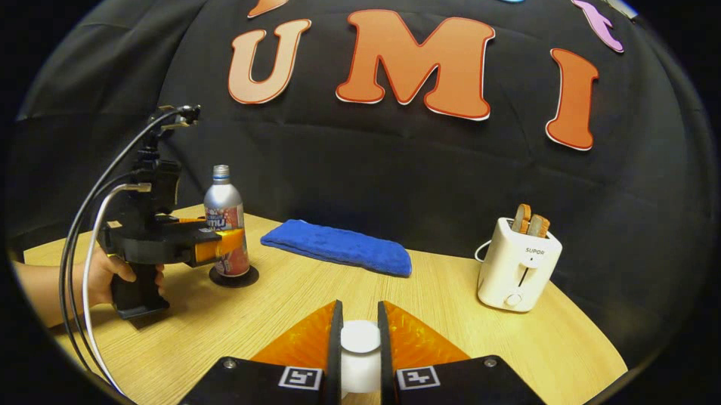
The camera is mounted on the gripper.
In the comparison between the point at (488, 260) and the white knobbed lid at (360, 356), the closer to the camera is the white knobbed lid at (360, 356).
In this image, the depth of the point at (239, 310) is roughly 0.297 m.
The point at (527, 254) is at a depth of 0.314 m.
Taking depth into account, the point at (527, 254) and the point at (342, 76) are 0.592 m apart.
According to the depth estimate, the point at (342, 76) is 0.531 m from the camera.
